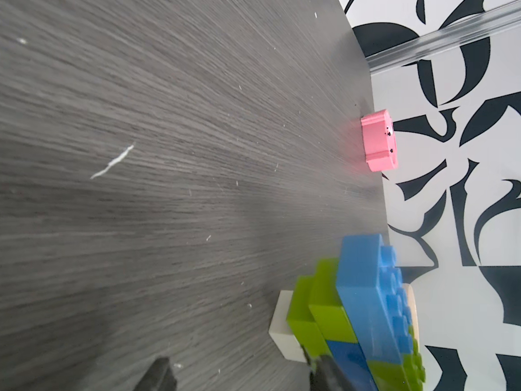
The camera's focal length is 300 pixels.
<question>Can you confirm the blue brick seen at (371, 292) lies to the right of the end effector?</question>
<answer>Yes</answer>
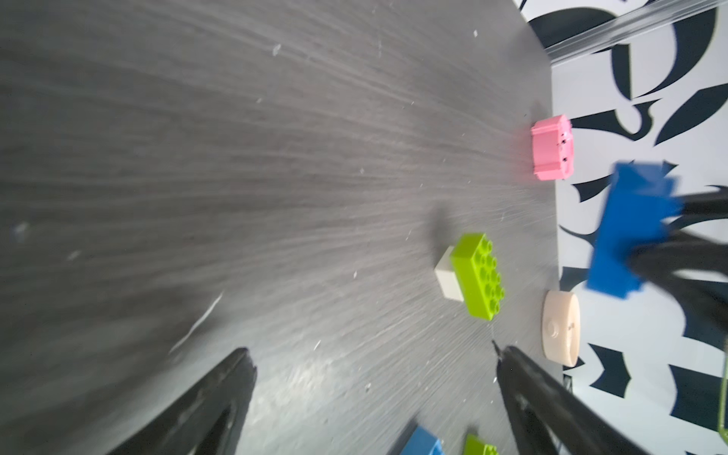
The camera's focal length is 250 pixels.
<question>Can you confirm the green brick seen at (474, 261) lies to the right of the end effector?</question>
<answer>Yes</answer>
